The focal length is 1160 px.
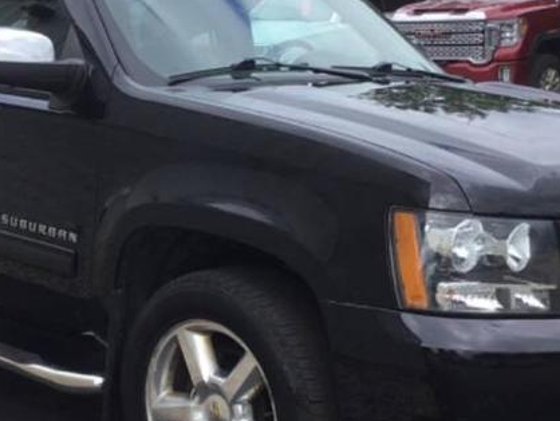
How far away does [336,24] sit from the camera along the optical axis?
470 centimetres

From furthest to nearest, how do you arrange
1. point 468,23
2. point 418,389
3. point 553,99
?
point 468,23, point 553,99, point 418,389

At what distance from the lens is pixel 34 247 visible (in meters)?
3.96

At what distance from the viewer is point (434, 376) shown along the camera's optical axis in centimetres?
293

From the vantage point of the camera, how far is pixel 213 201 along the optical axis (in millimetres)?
3353

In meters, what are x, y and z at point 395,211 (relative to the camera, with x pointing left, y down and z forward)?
(-0.30, 0.00, 3.02)

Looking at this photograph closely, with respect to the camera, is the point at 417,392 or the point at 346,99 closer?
the point at 417,392

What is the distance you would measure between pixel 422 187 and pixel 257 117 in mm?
606

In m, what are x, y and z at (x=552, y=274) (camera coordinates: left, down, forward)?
(-0.70, 0.16, 3.02)

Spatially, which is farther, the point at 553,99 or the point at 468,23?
the point at 468,23

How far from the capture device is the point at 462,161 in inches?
123

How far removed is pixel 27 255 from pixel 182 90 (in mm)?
836

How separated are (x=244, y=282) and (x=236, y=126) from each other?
451 mm

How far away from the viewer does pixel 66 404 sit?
15.8ft

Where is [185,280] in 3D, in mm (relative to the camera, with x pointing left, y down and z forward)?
(283, 211, 3452)

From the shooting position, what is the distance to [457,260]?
2984 millimetres

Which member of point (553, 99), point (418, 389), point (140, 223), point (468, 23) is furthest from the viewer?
point (468, 23)

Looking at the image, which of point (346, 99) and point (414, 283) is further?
point (346, 99)

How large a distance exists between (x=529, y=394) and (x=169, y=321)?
3.63 feet

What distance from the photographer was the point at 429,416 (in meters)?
2.98

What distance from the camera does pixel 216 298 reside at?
332 centimetres

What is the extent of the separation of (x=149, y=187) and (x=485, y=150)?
3.35ft

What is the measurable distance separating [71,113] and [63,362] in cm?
93
